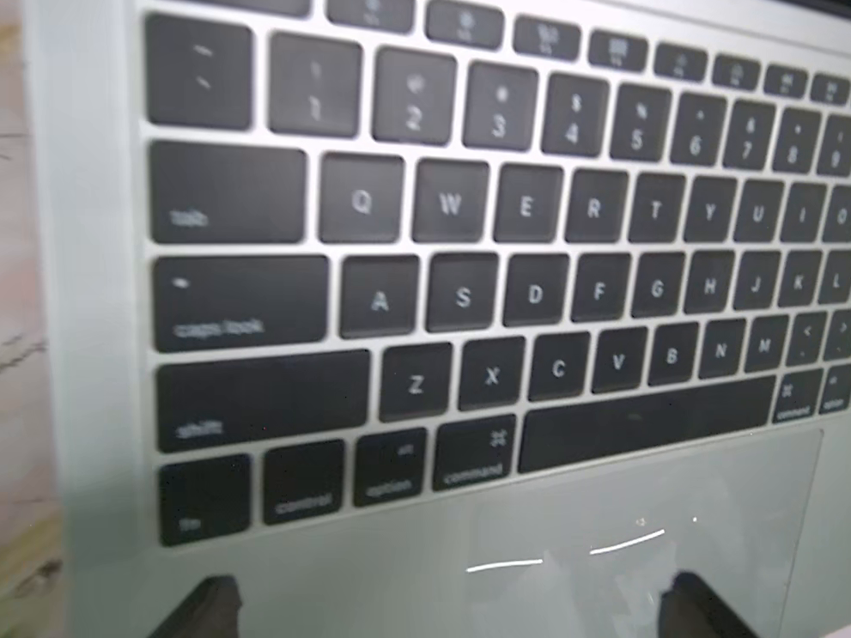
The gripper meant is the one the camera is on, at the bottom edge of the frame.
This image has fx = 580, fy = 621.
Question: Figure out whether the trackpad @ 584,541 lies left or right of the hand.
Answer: right

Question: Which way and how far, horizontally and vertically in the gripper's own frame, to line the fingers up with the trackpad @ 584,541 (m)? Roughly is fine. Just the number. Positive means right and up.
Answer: (0.04, -0.05)

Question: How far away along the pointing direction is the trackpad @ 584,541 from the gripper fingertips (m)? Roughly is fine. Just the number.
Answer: 0.05

